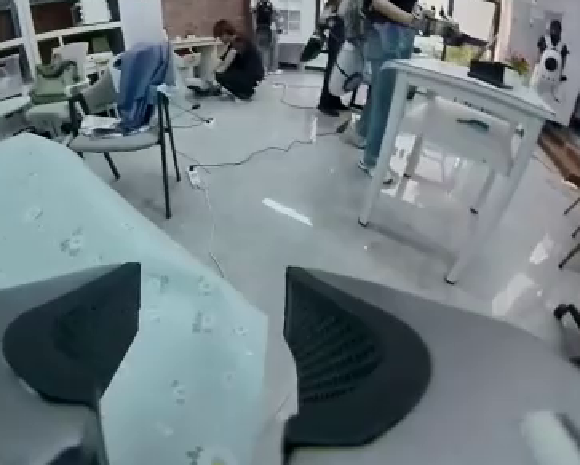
What's the distance to point (278, 194) from the camera position?
[A] 0.70 meters [B] 2.95 meters [C] 1.43 meters
C

Is it point (419, 197) or point (286, 82) that's closer to the camera?
[A] point (419, 197) [B] point (286, 82)
A

For this image, determine the depth of point (146, 2).
[A] 2.79 meters [B] 1.47 meters [C] 0.78 meters [D] 0.41 meters
B

So how far away from us is point (253, 90) in this picture?
[A] 2.53 meters [B] 1.75 meters
A

